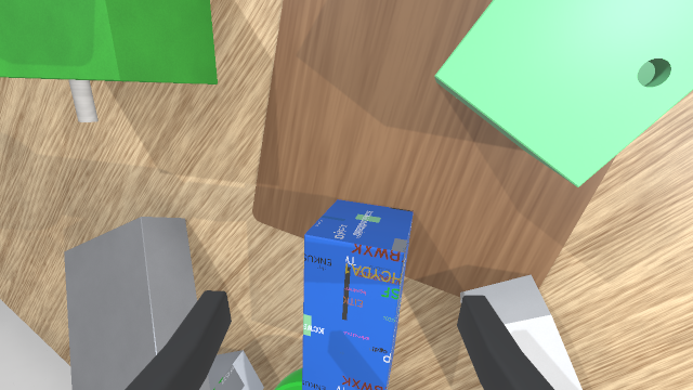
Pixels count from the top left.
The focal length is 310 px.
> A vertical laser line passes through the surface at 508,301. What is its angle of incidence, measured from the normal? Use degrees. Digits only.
90
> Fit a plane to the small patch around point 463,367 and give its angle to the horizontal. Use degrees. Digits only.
0
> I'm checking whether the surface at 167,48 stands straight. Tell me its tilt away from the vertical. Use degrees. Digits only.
0
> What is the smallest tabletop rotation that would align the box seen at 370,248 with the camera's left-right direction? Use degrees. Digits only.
87
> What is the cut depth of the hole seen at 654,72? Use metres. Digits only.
0.008
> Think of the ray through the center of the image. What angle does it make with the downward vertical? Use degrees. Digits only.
24
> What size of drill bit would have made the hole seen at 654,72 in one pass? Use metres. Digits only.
0.008
